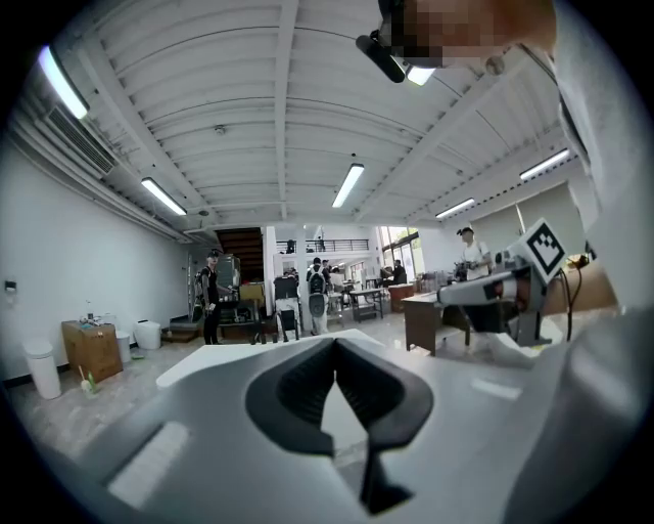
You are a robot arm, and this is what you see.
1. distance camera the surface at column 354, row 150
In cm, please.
about 198.4 cm
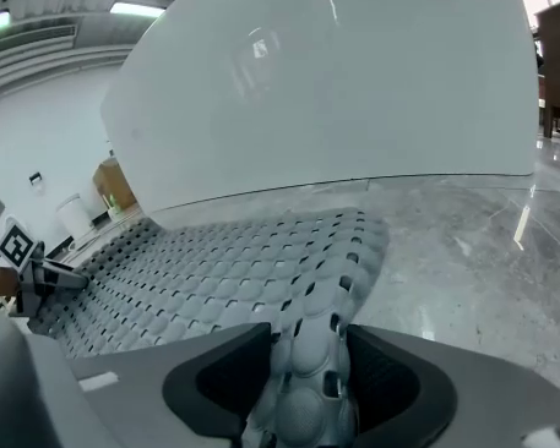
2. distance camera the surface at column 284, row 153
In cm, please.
about 38.1 cm
